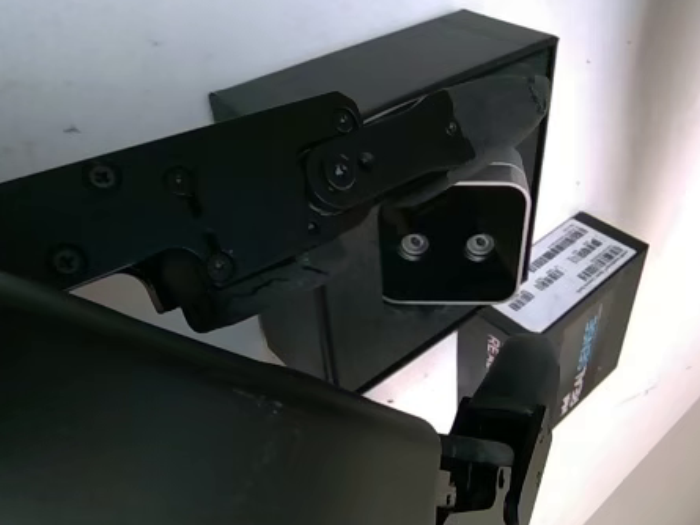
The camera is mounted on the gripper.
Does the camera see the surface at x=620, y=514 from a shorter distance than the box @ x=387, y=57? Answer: no
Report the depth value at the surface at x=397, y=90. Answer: approx. 5.7 inches
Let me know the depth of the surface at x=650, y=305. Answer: approx. 17.7 inches
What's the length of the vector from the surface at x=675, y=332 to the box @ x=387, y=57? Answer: approx. 19.0 inches
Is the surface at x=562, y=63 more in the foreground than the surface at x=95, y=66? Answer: no
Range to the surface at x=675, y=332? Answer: approx. 21.0 inches
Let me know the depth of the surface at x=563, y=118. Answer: approx. 10.1 inches
